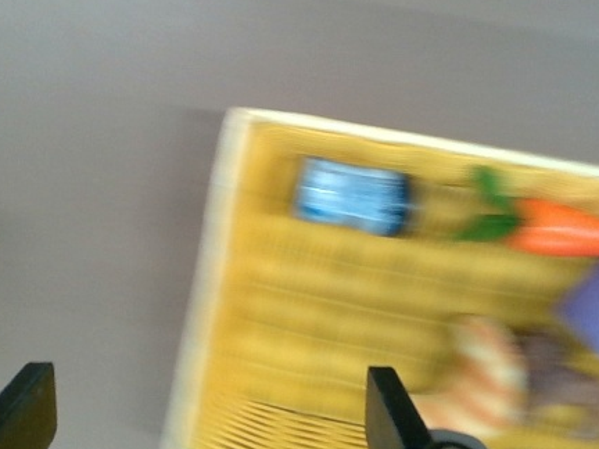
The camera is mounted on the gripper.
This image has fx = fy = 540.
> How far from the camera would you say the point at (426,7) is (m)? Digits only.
0.391
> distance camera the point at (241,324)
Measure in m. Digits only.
0.445
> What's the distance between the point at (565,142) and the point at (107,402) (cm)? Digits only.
43.0
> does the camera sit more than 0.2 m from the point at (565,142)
Yes
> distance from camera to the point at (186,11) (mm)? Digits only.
384
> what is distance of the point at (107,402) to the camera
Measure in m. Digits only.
0.465
